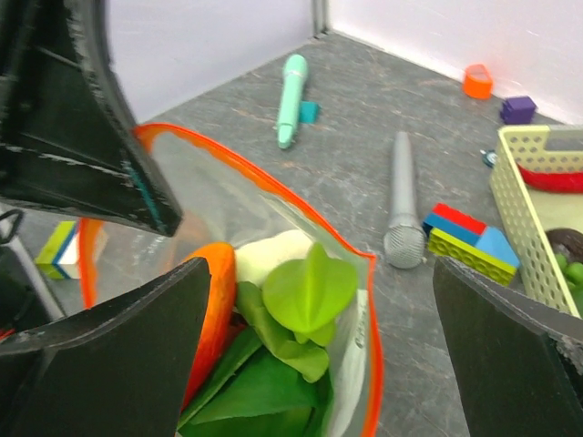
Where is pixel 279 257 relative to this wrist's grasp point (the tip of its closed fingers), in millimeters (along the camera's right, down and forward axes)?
(-19, 9, 117)

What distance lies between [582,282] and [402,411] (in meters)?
0.213

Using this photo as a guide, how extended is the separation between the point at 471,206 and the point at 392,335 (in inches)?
8.44

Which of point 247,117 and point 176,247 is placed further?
point 247,117

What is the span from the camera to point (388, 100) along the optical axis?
2.205ft

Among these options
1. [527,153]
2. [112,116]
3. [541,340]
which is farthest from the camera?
[527,153]

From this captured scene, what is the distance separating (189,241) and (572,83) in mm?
646

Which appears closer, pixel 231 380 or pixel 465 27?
pixel 231 380

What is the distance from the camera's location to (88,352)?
7.6 centimetres

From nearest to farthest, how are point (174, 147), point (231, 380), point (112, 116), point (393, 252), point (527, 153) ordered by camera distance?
point (112, 116) < point (174, 147) < point (231, 380) < point (393, 252) < point (527, 153)

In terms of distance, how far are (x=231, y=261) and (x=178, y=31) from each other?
627 millimetres

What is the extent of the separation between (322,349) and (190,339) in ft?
0.421

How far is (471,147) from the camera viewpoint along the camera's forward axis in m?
0.569

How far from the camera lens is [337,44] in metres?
0.830

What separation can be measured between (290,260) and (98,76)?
0.151 meters

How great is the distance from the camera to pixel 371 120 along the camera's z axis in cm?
63.9

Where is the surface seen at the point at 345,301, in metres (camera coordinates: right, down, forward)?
(0.032, 0.049, 0.228)

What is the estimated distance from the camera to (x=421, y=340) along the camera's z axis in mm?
385

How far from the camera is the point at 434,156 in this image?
565 millimetres

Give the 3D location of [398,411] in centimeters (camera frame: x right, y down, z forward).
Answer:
(9.7, 17.4, 34.5)

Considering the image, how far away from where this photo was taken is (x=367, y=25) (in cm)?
82.9

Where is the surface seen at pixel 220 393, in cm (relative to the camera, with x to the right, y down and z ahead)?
(-3.8, 9.6, 21.9)

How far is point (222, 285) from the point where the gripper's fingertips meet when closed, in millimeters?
106

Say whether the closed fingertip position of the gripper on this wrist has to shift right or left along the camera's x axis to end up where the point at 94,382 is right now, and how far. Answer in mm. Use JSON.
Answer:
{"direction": "left", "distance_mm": 49}

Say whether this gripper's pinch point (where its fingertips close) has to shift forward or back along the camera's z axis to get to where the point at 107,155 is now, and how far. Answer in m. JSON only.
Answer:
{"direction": "forward", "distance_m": 0.030}

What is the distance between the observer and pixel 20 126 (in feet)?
0.539
